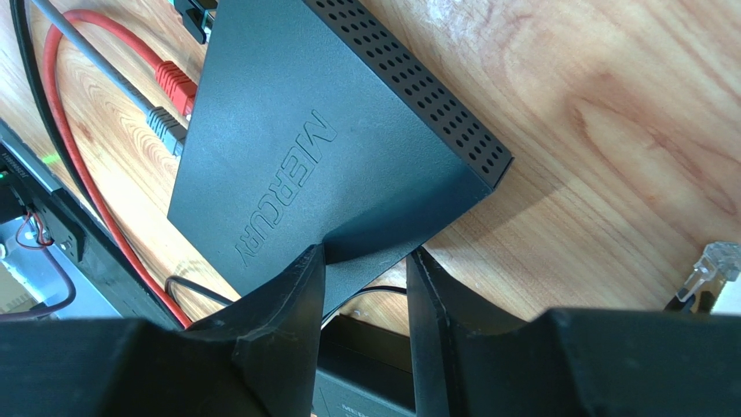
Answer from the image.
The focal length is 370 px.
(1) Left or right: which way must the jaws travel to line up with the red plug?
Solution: Left.
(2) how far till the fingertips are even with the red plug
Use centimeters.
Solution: 6.3 centimetres.
